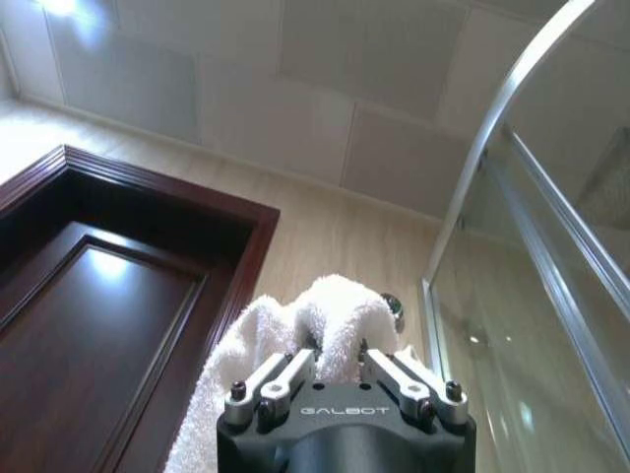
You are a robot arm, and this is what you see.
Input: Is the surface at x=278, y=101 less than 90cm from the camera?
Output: no
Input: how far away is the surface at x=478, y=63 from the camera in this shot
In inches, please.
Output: about 41.4in
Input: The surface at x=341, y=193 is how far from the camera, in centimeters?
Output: about 135.3cm
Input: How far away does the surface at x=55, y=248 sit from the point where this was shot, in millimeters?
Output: about 1028mm
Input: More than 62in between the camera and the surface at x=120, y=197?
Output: no
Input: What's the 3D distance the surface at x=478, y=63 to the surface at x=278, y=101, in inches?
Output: about 27.7in
